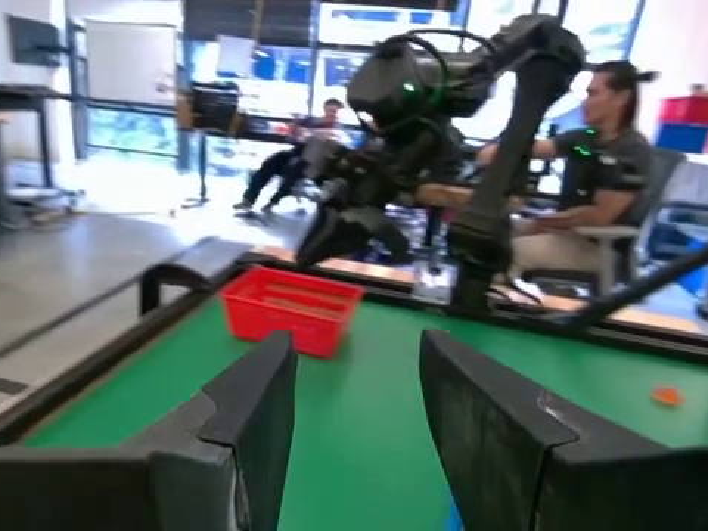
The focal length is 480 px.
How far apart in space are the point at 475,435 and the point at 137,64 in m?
4.992

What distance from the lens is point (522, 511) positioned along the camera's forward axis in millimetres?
65

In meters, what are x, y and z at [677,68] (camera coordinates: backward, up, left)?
(-3.894, 1.520, -2.488)

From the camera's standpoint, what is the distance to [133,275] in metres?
2.662

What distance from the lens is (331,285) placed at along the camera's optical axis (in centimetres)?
62.0

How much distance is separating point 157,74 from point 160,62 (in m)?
0.107

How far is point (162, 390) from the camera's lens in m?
0.452

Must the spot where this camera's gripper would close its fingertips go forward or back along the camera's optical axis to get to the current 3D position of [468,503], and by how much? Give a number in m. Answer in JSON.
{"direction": "back", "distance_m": 0.028}

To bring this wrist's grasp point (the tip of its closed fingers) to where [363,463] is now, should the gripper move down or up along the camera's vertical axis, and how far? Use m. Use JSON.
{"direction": "down", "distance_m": 0.148}

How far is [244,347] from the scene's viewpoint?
0.548m

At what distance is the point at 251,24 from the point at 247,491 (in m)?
4.753

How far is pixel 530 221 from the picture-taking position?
196.2cm

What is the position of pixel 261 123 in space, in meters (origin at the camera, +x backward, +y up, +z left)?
(-3.828, 1.153, 0.753)

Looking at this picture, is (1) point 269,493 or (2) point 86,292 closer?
(1) point 269,493

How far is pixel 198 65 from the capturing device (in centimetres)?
423.6

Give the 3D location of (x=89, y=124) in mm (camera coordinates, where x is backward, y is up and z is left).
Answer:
(-4378, 1358, 2549)

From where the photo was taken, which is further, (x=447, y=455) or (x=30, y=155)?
(x=30, y=155)

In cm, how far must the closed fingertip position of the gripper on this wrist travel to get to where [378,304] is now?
60.7

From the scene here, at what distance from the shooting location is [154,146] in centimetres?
437.8

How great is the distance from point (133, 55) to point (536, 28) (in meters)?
4.560

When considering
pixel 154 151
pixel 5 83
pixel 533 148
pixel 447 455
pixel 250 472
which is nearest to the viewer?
pixel 250 472

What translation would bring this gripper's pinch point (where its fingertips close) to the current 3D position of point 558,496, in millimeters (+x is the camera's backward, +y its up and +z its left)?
(52, -7, -23)

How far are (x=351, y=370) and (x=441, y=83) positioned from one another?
32.4cm

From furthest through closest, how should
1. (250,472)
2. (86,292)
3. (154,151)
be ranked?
(154,151), (86,292), (250,472)

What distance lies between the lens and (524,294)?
752 mm

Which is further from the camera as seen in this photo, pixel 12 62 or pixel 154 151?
pixel 154 151

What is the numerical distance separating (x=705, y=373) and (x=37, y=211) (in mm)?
4002
